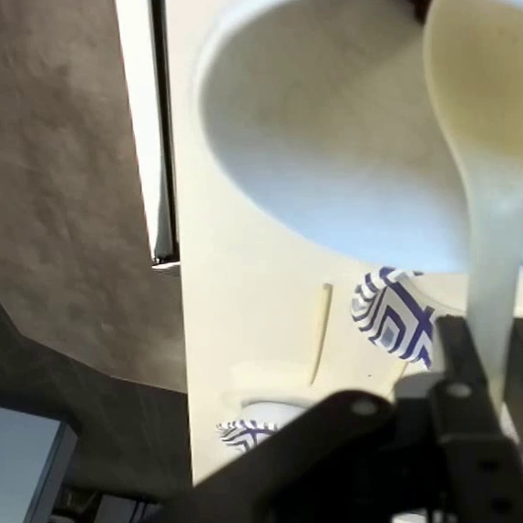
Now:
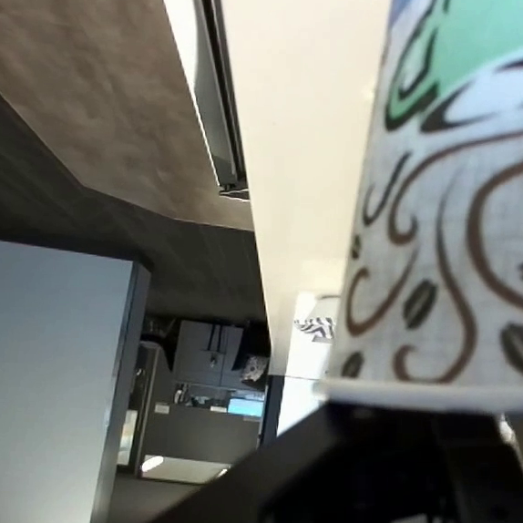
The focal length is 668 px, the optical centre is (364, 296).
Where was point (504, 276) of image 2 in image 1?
moved
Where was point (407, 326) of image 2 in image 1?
moved
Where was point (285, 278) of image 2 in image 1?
[211, 374]
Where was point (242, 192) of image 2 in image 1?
[174, 267]
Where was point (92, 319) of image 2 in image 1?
[3, 481]
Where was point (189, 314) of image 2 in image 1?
[112, 488]
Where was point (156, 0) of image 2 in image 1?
[125, 154]
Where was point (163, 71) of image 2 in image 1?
[123, 221]
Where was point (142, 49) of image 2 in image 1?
[105, 200]
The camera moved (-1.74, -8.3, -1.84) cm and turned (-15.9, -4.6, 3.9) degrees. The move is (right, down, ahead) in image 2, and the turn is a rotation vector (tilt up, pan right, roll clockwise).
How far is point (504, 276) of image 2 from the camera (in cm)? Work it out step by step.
In image 1: it moved, so can't triangulate
Depth ≈ 9.6 cm
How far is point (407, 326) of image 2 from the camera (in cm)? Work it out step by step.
In image 1: it moved, so can't triangulate
Depth ≈ 10.0 cm
